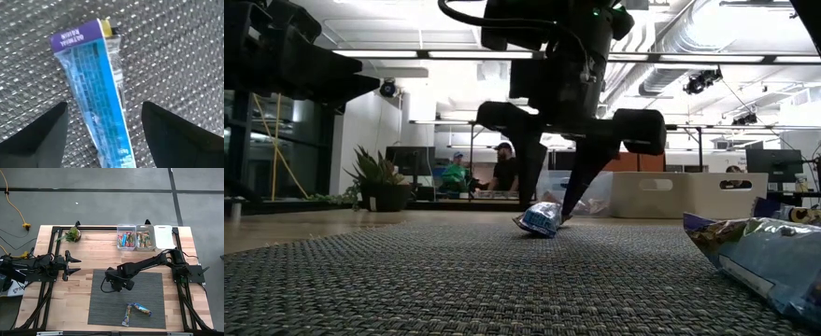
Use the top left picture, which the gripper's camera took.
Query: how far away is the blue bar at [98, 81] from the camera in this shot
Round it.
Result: 0.11 metres.
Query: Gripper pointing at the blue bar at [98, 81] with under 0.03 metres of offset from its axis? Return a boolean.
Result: True
